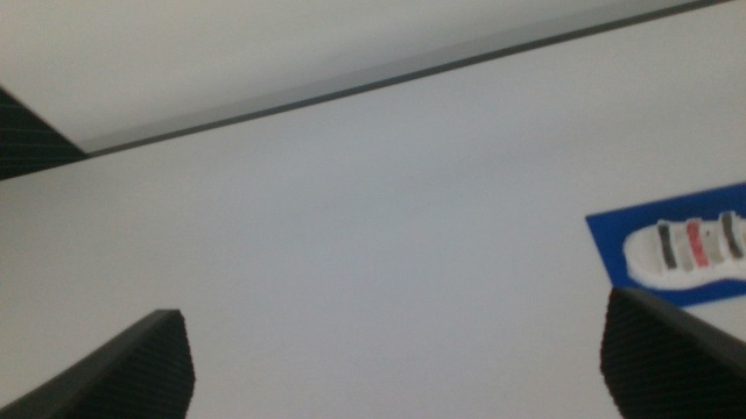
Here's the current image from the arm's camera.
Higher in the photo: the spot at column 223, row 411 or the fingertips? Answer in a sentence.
The fingertips are higher in the photo.
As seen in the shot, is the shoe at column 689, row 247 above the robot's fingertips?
Yes.
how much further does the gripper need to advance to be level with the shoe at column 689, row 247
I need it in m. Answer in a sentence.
To be level with the shoe at column 689, row 247, the gripper must still advance 0.309 metres.
